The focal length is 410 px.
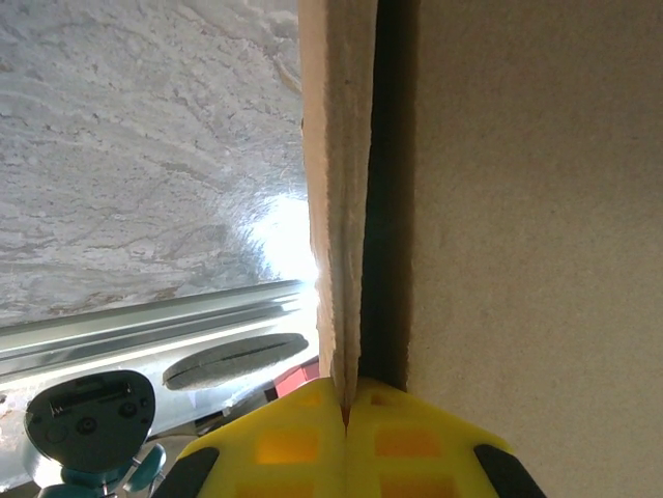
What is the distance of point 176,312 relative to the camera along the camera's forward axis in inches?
11.75

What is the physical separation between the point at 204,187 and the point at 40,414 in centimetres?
22.6

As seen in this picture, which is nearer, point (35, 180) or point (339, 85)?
point (339, 85)

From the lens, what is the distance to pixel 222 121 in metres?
0.152

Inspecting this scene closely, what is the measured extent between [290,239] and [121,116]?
148 millimetres

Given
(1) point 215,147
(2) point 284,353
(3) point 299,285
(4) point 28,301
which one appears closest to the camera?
(1) point 215,147

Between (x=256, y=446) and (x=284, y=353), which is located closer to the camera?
(x=256, y=446)

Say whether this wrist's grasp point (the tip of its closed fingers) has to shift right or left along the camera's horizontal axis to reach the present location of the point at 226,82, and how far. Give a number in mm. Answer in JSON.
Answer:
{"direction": "left", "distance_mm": 39}

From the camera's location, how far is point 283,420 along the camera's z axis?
0.071 metres

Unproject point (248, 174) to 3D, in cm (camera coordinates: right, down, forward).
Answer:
(-4.1, -3.5, 18.8)

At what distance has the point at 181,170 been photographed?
0.166 meters

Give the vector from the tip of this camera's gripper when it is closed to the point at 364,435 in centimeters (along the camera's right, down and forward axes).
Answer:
(0.3, -0.5, -2.7)

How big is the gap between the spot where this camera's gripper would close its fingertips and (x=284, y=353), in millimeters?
359

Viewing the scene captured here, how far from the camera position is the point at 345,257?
0.074m

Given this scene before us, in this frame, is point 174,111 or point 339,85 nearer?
point 339,85

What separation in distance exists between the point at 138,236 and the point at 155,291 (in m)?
0.070

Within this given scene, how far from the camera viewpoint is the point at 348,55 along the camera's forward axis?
0.066m

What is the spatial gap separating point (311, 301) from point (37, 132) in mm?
303

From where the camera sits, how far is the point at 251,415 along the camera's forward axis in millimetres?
74

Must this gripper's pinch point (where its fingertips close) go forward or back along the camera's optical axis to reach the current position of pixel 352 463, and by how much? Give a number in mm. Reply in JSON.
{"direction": "back", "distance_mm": 35}

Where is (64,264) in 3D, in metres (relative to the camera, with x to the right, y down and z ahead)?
(-0.127, 0.007, 0.188)

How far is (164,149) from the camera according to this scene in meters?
0.152

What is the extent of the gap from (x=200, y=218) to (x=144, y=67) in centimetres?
9.2

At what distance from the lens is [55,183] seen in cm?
14.4

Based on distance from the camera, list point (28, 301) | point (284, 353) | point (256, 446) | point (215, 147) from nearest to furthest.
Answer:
point (256, 446) → point (215, 147) → point (28, 301) → point (284, 353)

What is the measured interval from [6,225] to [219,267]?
0.398 feet

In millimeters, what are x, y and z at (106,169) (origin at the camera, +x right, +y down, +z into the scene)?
(-85, -29, 148)
